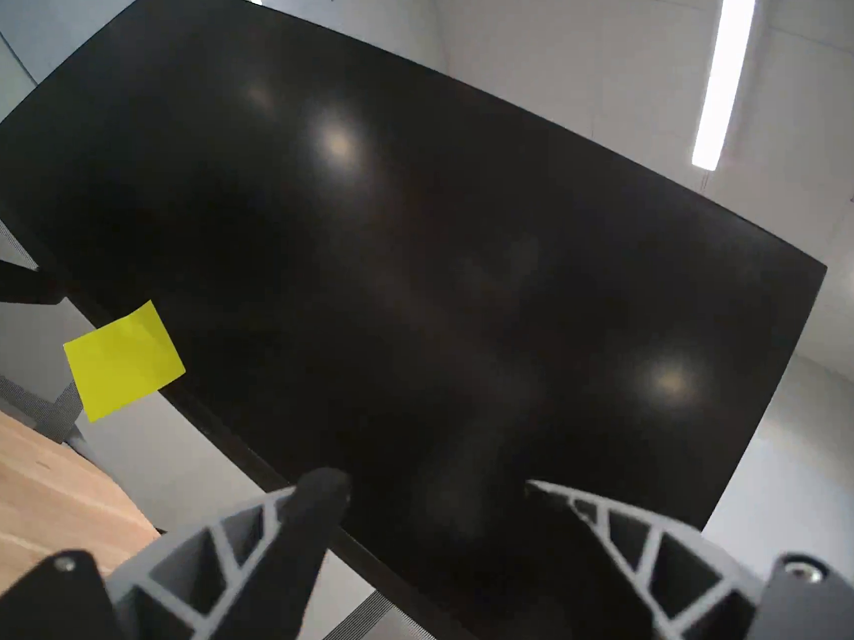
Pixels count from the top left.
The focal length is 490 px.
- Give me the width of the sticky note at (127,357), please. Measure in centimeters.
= 7.6
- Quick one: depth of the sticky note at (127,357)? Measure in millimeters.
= 344
